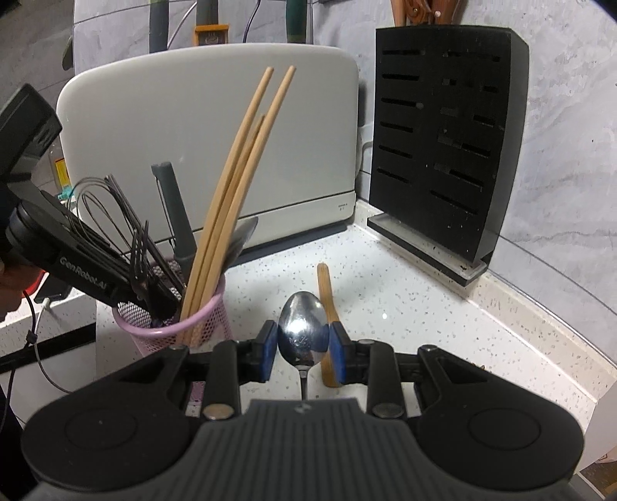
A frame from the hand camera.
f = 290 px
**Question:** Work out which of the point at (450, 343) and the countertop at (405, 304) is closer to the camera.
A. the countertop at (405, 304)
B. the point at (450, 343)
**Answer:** B. the point at (450, 343)

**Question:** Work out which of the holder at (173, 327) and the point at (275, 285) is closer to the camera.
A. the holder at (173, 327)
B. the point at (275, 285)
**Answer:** A. the holder at (173, 327)

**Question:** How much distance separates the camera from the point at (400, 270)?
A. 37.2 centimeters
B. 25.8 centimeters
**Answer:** A. 37.2 centimeters

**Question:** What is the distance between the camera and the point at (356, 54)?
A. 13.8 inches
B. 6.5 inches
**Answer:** A. 13.8 inches

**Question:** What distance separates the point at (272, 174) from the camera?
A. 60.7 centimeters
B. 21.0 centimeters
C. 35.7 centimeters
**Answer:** C. 35.7 centimeters

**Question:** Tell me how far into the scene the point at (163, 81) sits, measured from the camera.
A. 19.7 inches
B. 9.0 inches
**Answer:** B. 9.0 inches

